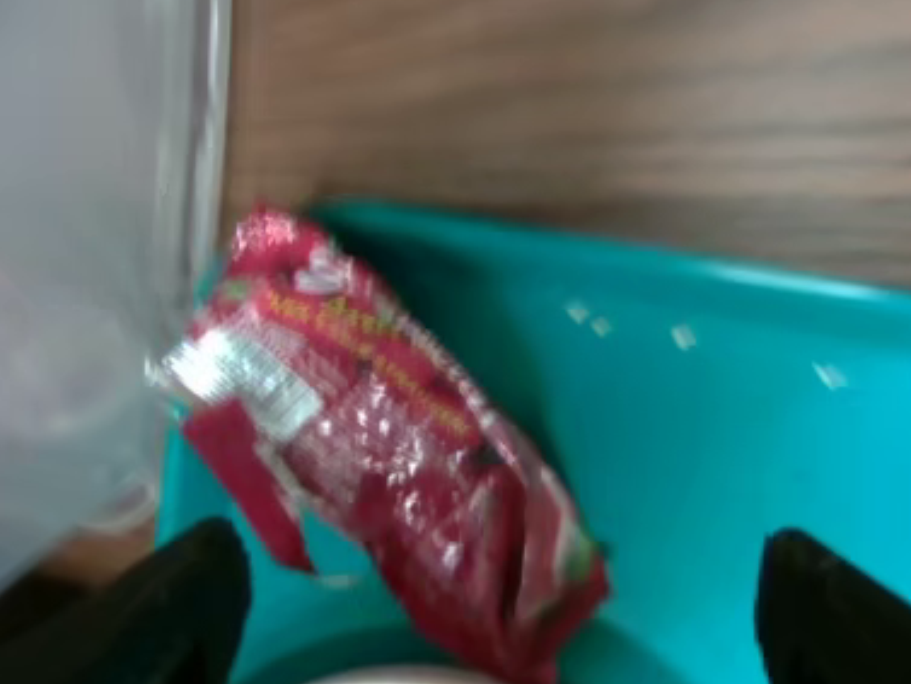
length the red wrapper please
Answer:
0.119m
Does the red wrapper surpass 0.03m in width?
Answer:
Yes
